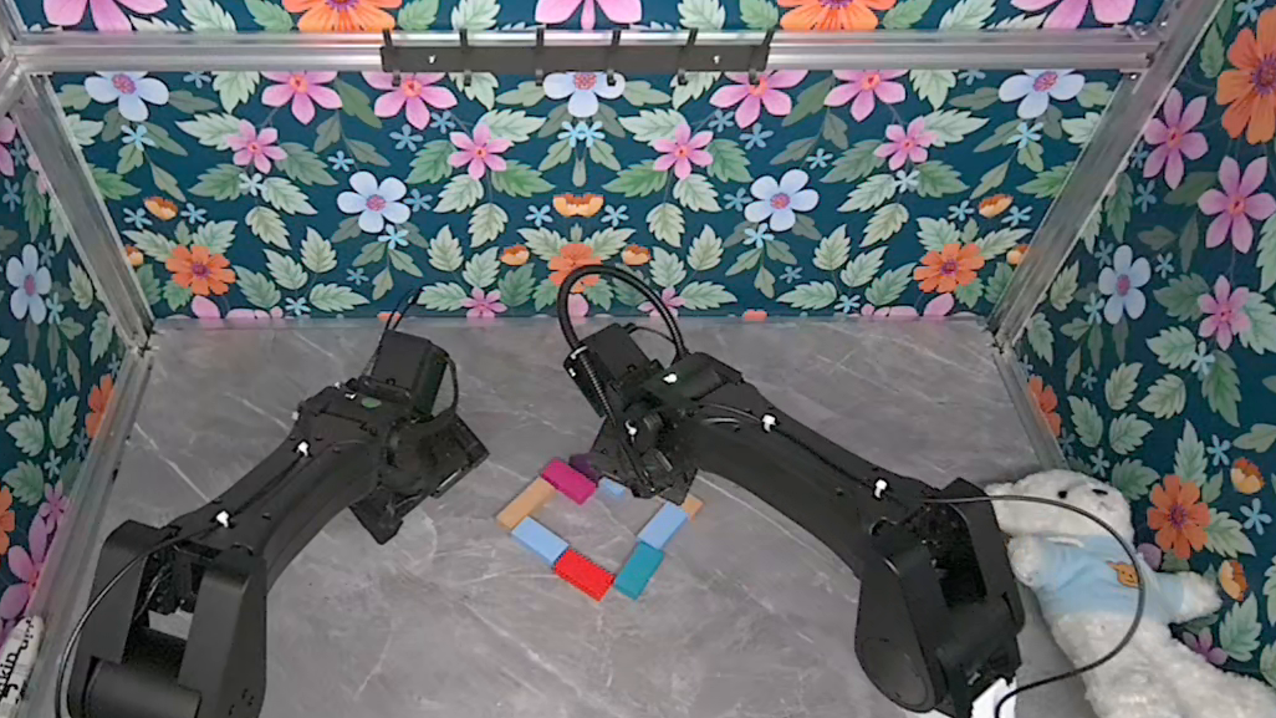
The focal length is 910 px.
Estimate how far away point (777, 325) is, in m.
1.24
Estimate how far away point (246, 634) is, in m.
0.51
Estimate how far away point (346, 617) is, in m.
0.96
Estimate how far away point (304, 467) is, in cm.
61.5
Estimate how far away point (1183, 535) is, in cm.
95.5
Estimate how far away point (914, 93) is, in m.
1.01
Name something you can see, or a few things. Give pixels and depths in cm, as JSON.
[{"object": "black hook rail", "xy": [616, 56], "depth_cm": 93.4}]
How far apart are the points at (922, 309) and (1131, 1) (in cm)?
43.6
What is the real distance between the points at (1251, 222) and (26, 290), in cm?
125.8
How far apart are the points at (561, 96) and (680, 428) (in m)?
0.49
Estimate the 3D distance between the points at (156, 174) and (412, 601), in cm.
59.3
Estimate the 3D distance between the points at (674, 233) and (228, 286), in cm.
59.3
